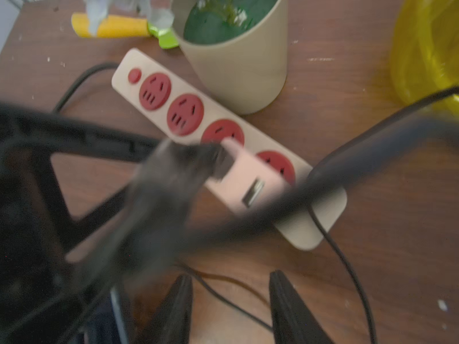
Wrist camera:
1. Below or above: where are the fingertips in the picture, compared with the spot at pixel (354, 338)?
above
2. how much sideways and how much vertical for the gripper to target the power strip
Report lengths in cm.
left: 2.7; up: 5.2
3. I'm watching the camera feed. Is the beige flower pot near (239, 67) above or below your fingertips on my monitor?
above
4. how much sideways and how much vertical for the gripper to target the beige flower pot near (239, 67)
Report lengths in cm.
right: 1.2; up: 8.9
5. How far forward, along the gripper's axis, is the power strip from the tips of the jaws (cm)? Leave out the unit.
10.6
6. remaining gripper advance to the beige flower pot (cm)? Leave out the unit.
9.8
